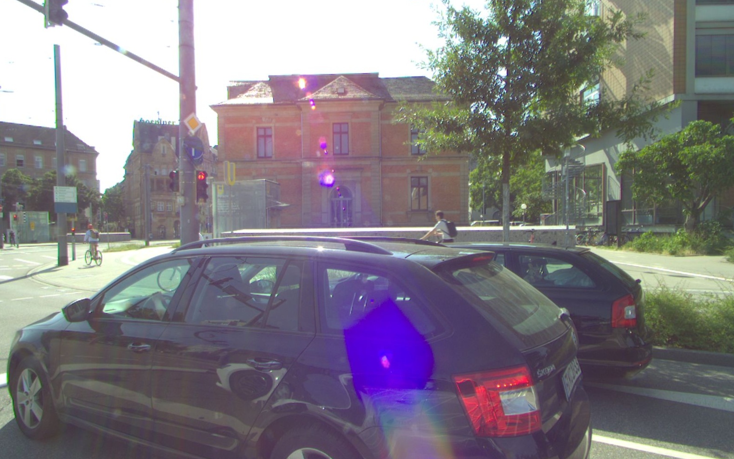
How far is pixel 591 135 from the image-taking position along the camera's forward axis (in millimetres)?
6512

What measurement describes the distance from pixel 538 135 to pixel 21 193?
302ft

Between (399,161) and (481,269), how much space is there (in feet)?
112

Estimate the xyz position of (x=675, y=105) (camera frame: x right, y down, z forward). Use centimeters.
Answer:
(406, -157, 618)

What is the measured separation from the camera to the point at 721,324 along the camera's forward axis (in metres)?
5.87

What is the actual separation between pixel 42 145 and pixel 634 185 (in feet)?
290

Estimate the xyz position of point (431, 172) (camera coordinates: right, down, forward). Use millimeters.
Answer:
(5050, -4313, 36210)

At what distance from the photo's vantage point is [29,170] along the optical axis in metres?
76.2

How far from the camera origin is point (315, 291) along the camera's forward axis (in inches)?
153

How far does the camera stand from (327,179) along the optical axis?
35378 mm

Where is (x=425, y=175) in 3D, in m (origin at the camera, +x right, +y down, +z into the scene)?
(4.62, -4.08, 36.20)

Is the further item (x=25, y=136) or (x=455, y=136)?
(x=25, y=136)

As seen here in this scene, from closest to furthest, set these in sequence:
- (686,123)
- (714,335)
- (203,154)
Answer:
(714,335)
(203,154)
(686,123)

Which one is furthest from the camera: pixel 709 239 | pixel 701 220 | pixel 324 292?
pixel 701 220

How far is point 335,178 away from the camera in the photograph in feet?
116

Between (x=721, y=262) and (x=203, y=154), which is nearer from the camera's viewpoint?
(x=203, y=154)

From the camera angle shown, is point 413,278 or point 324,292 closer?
point 413,278

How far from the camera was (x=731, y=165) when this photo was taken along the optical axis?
65.1ft

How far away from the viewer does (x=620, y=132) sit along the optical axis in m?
6.85

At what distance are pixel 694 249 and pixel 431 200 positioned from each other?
18.5m

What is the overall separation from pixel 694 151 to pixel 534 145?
18151mm

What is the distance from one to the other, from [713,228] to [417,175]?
19.1 meters

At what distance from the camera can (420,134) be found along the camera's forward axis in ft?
29.1
